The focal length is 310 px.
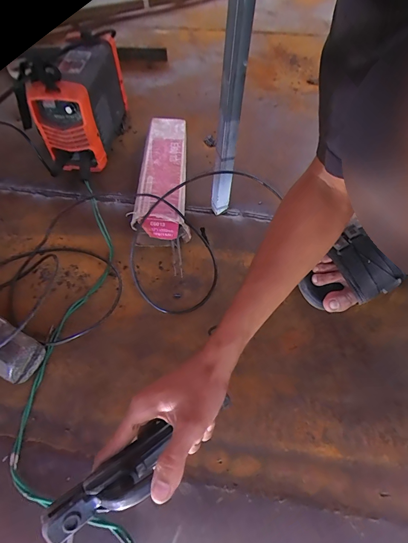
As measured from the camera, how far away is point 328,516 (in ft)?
1.186

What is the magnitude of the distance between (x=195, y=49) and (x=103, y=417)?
0.988 m

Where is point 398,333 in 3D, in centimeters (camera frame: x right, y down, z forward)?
(29.5, 9.4, 47.3)

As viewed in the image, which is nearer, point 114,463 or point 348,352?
point 114,463

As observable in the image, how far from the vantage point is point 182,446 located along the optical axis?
25.9 centimetres

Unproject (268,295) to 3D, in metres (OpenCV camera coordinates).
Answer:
(0.069, 0.025, 0.333)

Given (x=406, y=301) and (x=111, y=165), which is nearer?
(x=406, y=301)

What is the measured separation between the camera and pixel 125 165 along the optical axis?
0.722 meters

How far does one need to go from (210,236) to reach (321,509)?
422mm

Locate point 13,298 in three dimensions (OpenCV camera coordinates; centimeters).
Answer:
(-31.7, 4.5, 52.3)

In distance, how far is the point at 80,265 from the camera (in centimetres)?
54.8

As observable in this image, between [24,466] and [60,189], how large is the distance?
1.599 feet

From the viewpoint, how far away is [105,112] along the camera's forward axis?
64.6 centimetres

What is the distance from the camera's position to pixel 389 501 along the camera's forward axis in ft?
1.207

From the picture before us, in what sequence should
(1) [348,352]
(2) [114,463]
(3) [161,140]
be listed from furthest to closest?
(3) [161,140] > (1) [348,352] > (2) [114,463]

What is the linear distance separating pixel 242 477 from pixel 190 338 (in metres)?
0.188

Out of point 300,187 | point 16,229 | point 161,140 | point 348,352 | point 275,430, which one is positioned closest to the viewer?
point 300,187

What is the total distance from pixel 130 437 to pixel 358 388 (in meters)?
0.315

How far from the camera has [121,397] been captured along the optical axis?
1.422ft

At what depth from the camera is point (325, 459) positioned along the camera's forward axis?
0.392 meters

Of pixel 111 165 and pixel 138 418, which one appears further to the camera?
pixel 111 165

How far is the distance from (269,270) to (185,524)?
0.305 m

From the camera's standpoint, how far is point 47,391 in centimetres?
43.9
